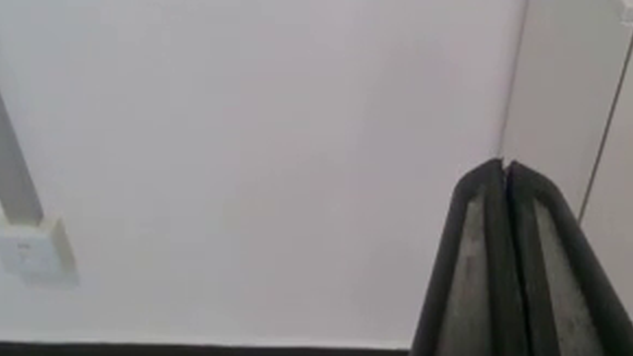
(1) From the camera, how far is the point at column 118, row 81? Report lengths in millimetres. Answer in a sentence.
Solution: The point at column 118, row 81 lies at roughly 719 mm from the camera.
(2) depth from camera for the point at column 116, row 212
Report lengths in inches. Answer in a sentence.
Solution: The point at column 116, row 212 is at a depth of 32 in.
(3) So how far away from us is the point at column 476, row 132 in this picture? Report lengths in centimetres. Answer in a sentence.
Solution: The point at column 476, row 132 sits 72 cm from the camera.
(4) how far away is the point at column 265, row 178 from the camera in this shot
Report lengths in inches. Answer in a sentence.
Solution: Looking through the camera, the point at column 265, row 178 is about 31 in away.
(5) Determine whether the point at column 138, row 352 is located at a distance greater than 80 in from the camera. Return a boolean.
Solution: False
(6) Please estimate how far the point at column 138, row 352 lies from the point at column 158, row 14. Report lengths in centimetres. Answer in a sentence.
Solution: The estimated distance from the point at column 158, row 14 to the point at column 138, row 352 is 47 cm.
